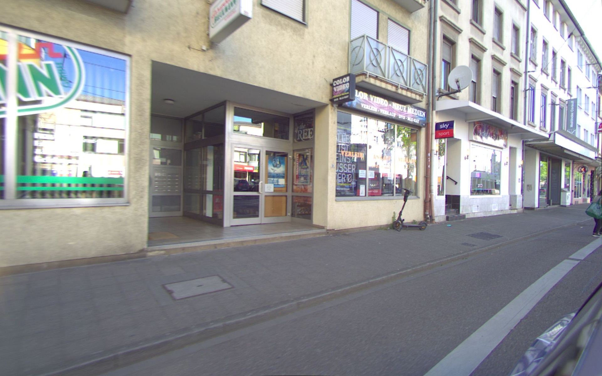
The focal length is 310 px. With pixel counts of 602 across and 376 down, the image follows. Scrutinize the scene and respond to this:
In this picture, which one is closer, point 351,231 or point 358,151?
point 351,231

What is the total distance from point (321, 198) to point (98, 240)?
491 centimetres

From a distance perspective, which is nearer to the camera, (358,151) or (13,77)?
(13,77)

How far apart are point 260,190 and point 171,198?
3285mm

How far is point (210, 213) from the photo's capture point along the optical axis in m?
10.2

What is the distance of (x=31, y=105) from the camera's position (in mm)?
4308

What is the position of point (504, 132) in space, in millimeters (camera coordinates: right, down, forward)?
(9742, -2339, 14636)

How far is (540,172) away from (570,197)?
6.38 metres

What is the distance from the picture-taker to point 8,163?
416 centimetres

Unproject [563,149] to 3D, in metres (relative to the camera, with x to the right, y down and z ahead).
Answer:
(17.35, -2.21, 20.28)

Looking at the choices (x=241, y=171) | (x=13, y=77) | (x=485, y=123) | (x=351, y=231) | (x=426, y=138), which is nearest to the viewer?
(x=13, y=77)

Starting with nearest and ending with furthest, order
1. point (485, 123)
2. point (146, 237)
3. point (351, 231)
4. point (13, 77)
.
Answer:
point (13, 77) < point (146, 237) < point (351, 231) < point (485, 123)

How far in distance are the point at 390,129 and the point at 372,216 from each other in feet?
9.91

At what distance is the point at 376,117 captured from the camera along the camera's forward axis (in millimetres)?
9046

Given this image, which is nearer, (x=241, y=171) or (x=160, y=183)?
(x=160, y=183)

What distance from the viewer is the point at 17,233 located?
416 cm

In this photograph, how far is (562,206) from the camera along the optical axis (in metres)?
21.3

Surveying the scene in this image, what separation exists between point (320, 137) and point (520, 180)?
567 inches

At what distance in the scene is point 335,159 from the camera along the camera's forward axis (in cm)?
855

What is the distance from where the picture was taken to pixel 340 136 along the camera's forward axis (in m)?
8.65

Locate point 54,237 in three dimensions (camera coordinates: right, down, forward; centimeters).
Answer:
(-344, 73, 441)

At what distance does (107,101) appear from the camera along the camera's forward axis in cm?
516

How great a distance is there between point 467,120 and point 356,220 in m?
7.52
